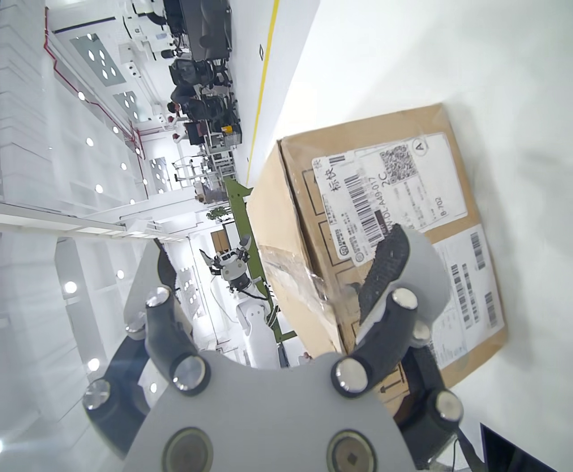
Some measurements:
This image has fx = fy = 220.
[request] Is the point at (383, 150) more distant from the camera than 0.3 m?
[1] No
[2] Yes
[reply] 1
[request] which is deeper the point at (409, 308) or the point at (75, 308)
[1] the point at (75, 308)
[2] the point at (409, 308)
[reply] 1
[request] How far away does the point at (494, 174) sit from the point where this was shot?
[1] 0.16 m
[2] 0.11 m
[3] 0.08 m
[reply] 1
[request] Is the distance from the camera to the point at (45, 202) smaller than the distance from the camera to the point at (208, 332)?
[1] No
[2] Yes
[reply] 2
